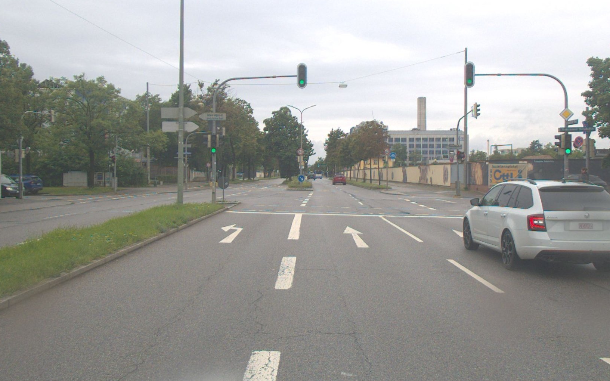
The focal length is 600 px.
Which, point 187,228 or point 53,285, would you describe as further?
point 187,228

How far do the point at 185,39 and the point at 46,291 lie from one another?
558 inches

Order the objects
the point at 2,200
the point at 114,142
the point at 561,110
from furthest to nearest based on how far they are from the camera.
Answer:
the point at 114,142 → the point at 2,200 → the point at 561,110

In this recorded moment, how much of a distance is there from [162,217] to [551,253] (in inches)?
400

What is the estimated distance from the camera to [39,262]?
8.49 m

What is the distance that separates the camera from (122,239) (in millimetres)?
11551

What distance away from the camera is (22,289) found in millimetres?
7209

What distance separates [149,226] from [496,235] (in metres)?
7.81

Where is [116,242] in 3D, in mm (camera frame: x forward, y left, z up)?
(11087, 3460, -907)

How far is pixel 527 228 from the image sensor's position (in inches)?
371

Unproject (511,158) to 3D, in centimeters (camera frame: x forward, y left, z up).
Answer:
(4282, -1468, 218)

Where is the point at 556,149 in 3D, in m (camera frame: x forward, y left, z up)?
(26.73, -11.14, 1.75)

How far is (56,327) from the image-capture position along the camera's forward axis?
584 centimetres

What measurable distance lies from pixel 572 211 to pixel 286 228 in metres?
9.48

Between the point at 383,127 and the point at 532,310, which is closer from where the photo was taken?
the point at 532,310

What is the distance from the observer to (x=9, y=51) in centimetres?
3425

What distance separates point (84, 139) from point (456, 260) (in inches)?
1980

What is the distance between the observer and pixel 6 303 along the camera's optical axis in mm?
6535

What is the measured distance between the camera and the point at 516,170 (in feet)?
143

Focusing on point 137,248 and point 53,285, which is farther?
point 137,248

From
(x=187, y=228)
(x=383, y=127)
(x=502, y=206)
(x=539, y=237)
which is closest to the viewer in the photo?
(x=539, y=237)

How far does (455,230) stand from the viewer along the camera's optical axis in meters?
16.8

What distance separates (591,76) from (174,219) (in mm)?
22007
